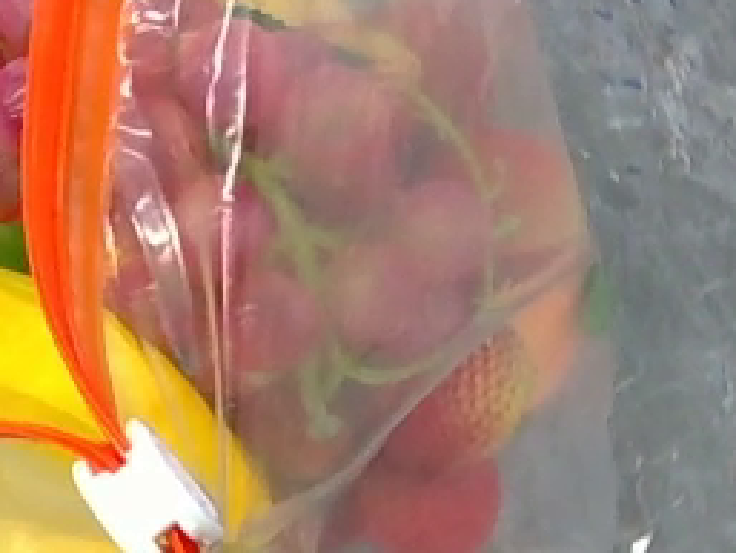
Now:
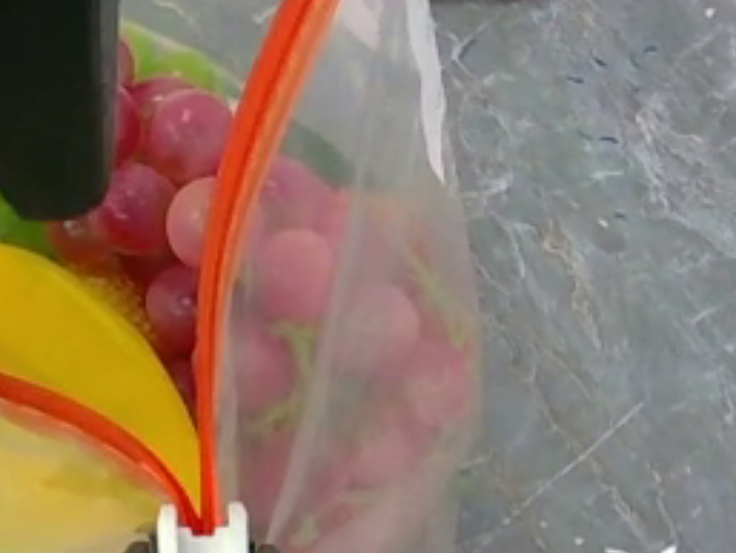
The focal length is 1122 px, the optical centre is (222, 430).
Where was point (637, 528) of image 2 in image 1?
[609, 514]
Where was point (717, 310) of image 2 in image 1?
[729, 283]
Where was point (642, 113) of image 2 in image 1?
[674, 57]
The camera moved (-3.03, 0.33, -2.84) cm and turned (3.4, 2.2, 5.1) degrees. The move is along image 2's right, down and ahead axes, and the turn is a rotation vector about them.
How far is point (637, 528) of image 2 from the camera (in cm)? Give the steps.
In image 1: (609, 514)
Lens distortion: small
With the camera's turn undone = (609, 514) rotated by (-3.4, -2.2, -5.1) degrees = (572, 547)
Shift in x = 572 - 637 = -65 px
Pixels from centre = 572 - 222 = 350 px
Depth = (focal length * move right - pixels from centre * move ahead) / shift = (1122 * (-3.03) - 350 * (-2.84)) / (-65) = (-3399.66 - (-994)) / (-65) = -2405.66 / (-65) = 37.0 cm
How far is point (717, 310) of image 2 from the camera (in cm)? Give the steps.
In image 1: (729, 283)
Lens distortion: small
With the camera's turn undone = (729, 283) rotated by (-3.4, -2.2, -5.1) degrees = (663, 311)
Shift in x = 663 - 717 = -54 px
Pixels from centre = 663 - 222 = 441 px
Depth = (focal length * move right - pixels from centre * move ahead) / shift = (1122 * (-3.03) - 441 * (-2.84)) / (-54) = (-3399.66 - (-1252.44)) / (-54) = -2147.22 / (-54) = 39.8 cm
